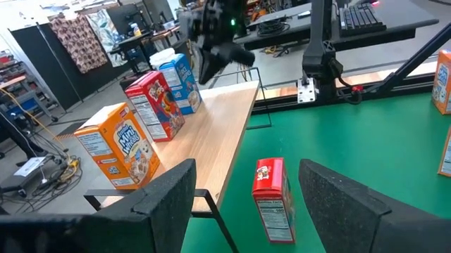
Lateral alignment with the red box @ 149,94: which direction should the gripper move? -> left
Closer to the gripper's fingertips: the blue box @ 176,70 or the orange box @ 111,137? -> orange box
In the image, should the orange box @ 111,137 move up or down to reach the red box @ 149,94? -> up
